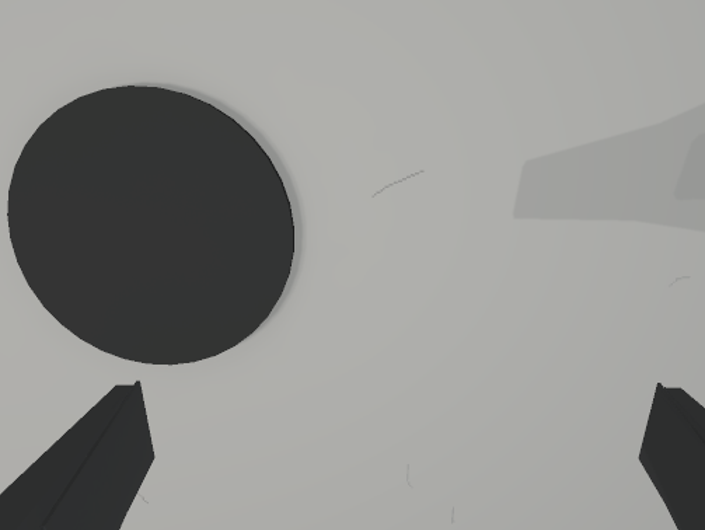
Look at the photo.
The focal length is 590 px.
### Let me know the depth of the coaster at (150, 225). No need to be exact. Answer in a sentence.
Judging by eye, the coaster at (150, 225) is 0.22 metres from the camera.

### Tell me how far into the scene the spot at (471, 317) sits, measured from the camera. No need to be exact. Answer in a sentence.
In this image, the depth of the spot at (471, 317) is roughly 0.22 metres.

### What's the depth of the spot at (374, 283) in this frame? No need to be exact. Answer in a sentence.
The distance between the lens and the spot at (374, 283) is 0.22 metres.

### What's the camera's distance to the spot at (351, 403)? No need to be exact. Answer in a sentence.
Seen from the camera, the spot at (351, 403) lies at a depth of 0.23 metres.

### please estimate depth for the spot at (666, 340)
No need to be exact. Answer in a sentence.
Relative to the camera, the spot at (666, 340) sits at a depth of 0.22 metres.

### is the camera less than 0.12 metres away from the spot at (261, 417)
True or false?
False.

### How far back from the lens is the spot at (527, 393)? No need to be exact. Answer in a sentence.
The spot at (527, 393) appears at a camera distance of 0.23 metres.

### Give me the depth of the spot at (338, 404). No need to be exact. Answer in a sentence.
In this image, the depth of the spot at (338, 404) is roughly 0.23 metres.

